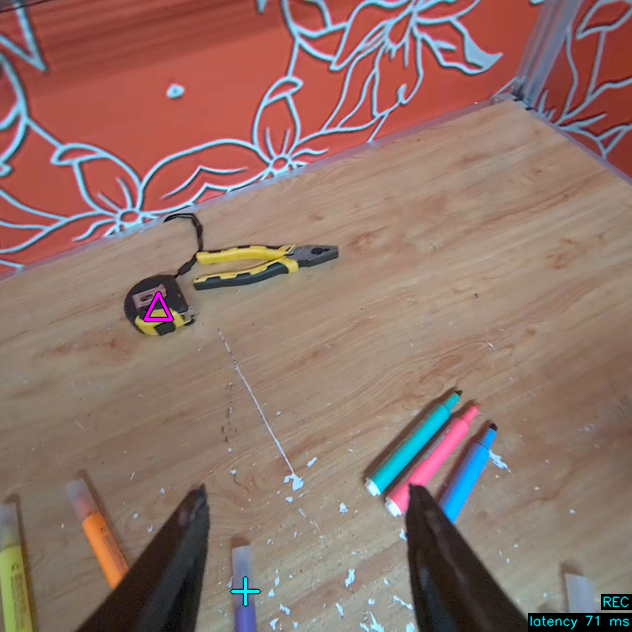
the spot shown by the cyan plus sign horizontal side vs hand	Left
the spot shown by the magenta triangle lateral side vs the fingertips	Left
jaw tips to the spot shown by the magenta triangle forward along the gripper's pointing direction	282 mm
